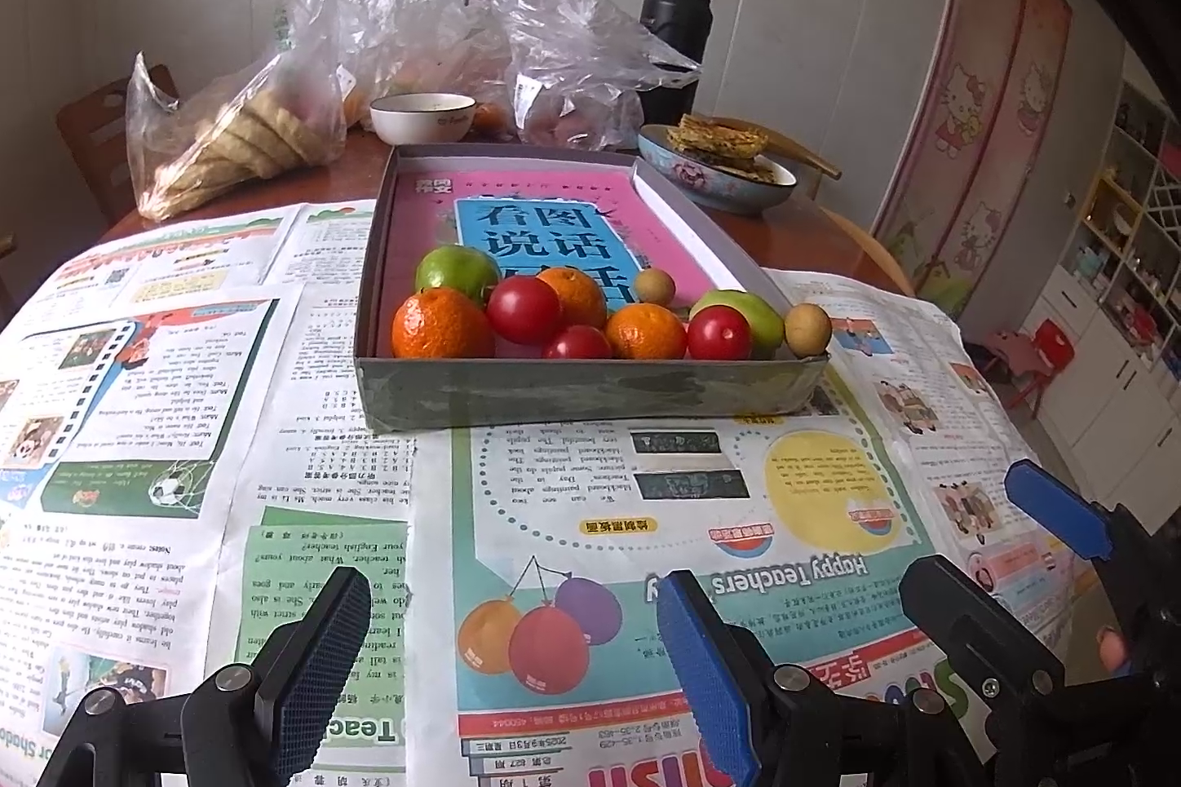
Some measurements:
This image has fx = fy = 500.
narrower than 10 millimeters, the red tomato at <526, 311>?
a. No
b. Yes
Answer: a
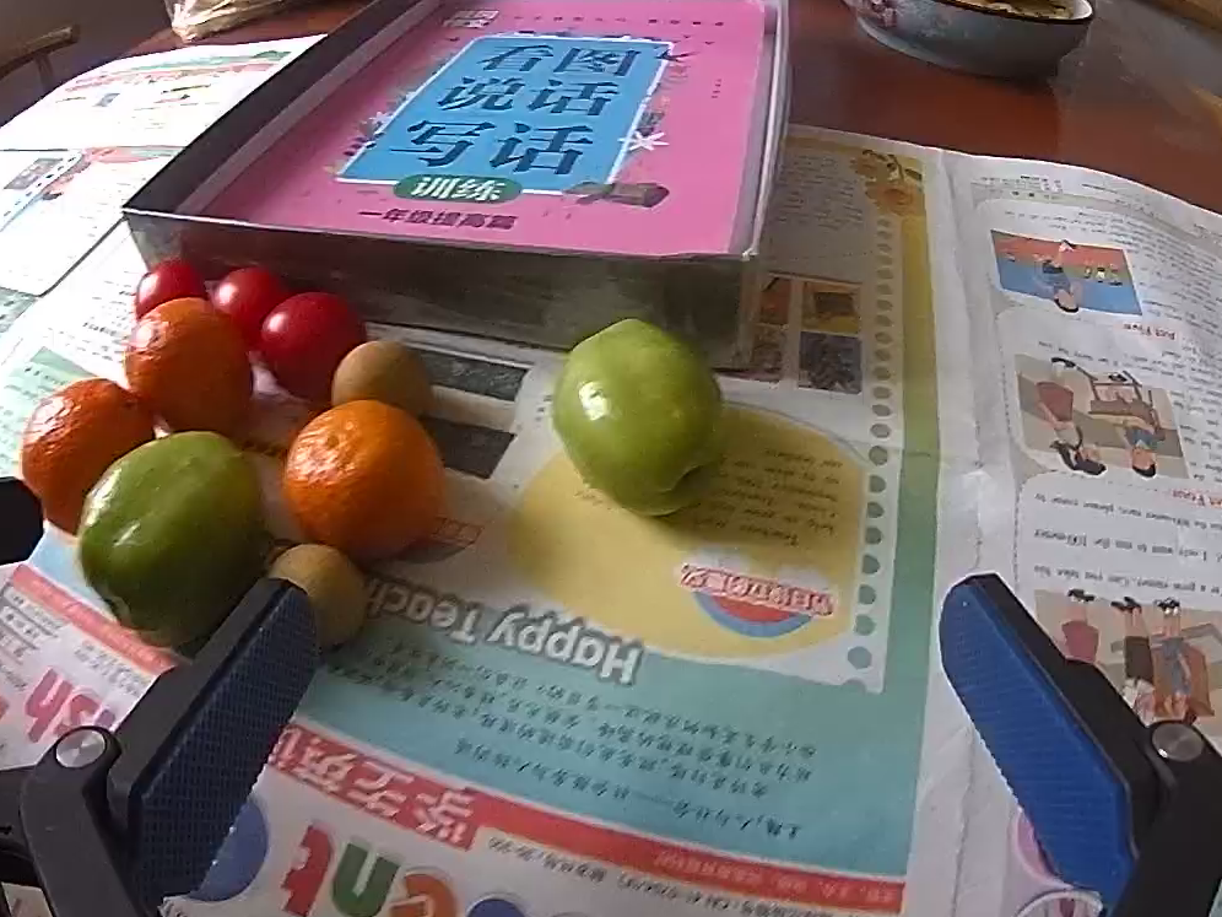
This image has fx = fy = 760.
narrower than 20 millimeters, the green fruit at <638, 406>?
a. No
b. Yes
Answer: a
